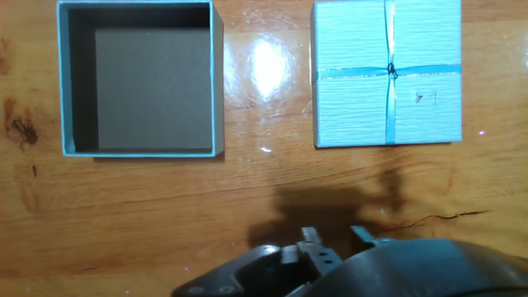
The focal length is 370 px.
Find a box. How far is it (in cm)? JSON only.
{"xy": [385, 52], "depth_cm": 38.8}
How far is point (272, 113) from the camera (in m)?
0.428
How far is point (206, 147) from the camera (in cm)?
42.8
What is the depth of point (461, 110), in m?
0.393
